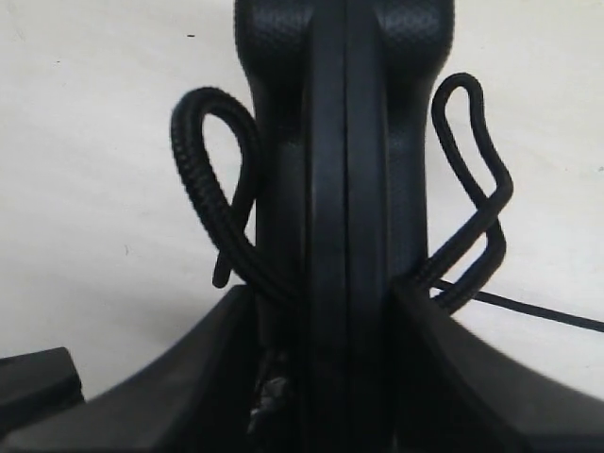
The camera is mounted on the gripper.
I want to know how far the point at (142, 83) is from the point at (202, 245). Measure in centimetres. approximately 12.1 centimetres
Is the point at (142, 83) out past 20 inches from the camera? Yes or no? no
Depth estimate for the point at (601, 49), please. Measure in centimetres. approximately 33.3 centimetres
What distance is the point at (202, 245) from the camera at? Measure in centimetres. approximately 31.6 centimetres
